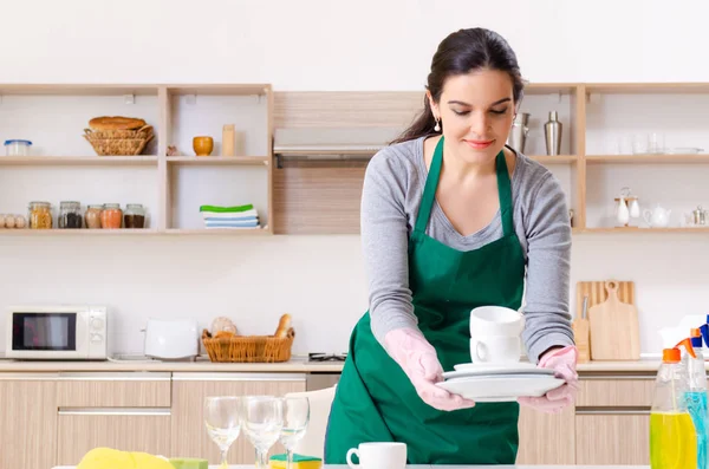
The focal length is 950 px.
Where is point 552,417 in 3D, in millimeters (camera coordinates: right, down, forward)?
(846, 783, 4059)

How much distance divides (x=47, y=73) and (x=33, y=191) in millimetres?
598

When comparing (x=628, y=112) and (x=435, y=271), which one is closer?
(x=435, y=271)

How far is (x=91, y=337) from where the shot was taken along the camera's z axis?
171 inches

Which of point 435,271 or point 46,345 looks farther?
point 46,345

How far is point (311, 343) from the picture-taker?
4.66m

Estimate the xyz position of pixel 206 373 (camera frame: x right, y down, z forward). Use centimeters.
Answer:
(-64, 60, 412)

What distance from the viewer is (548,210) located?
1.95m

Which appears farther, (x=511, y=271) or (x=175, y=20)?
(x=175, y=20)

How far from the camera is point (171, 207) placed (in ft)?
15.3

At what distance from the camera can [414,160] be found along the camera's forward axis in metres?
2.01

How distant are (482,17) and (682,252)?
5.02ft

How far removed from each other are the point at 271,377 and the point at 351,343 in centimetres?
202

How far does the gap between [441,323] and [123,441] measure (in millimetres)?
2478

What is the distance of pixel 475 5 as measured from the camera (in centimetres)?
478

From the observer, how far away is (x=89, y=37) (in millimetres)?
4773

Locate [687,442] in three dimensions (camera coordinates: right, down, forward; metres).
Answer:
(0.53, 0.33, 1.51)

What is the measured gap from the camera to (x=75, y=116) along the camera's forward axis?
473 cm

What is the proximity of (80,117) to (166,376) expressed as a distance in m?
1.46

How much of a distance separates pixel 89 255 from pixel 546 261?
129 inches
